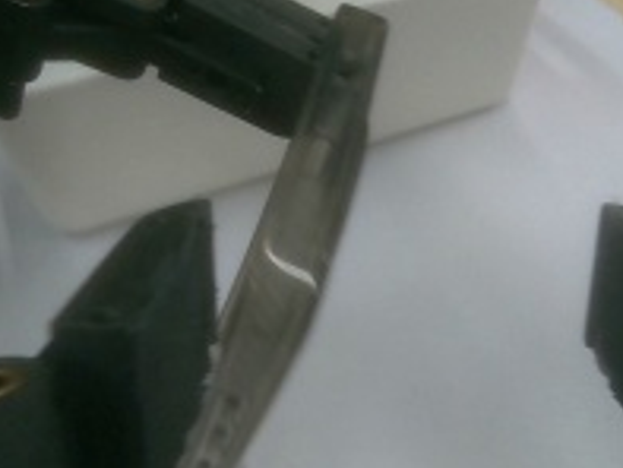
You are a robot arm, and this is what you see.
[request] Along the viewing direction, how far away is point x=7, y=393, in inches? Number only.
[reply] 2.6
[request] Along the viewing direction, how far away is point x=586, y=172, in inches? Number only.
[reply] 14.1
[request] Along the viewing direction, how far away is point x=365, y=194, in inches? Number only.
[reply] 13.9
[request] Along the viewing direction, how far away is point x=162, y=418, in inches? Number only.
[reply] 3.0
[request] Along the viewing direction, how far away is point x=542, y=412, in inches? Number only.
[reply] 10.9
[request] Along the viewing direction, how far away is point x=131, y=384, in inches? Number only.
[reply] 2.7
